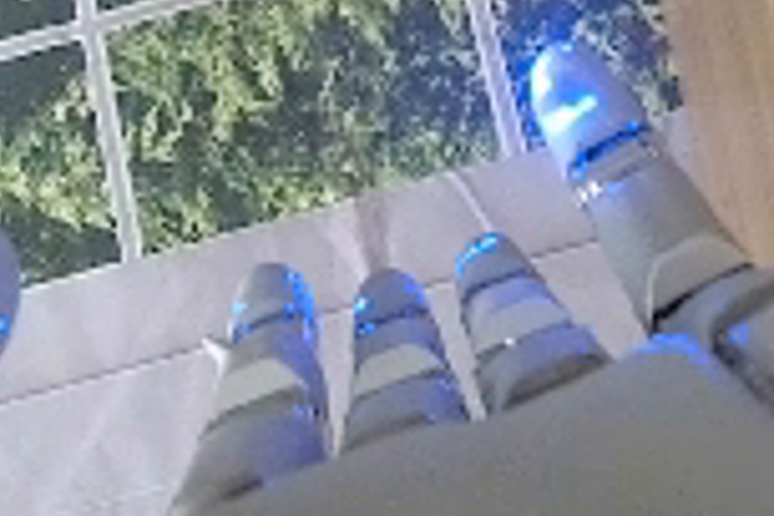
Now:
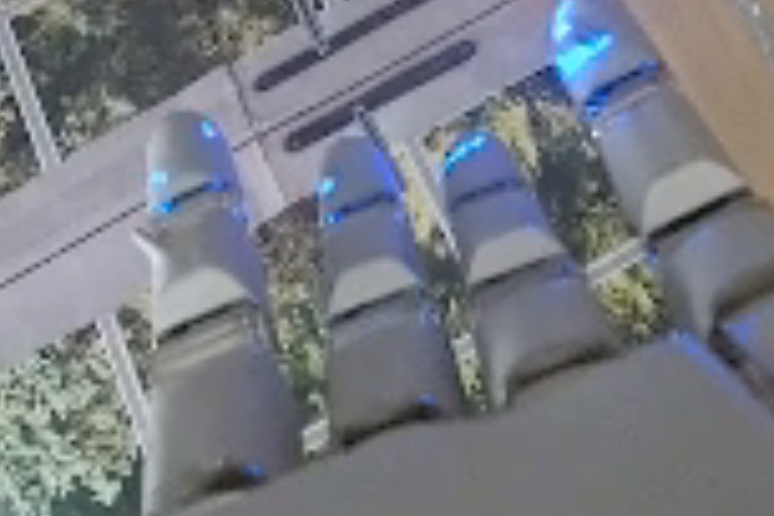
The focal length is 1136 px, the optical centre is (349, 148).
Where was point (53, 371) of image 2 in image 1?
out of view
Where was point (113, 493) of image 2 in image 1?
out of view
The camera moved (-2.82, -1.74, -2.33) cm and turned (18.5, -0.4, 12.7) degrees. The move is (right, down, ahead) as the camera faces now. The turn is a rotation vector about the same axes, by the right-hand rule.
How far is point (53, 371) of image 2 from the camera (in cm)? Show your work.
Match in image 1: out of view, so can't triangulate
Estimated depth ≈ 63.1 cm
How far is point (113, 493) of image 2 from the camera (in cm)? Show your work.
Match in image 1: out of view, so can't triangulate
Estimated depth ≈ 59.7 cm
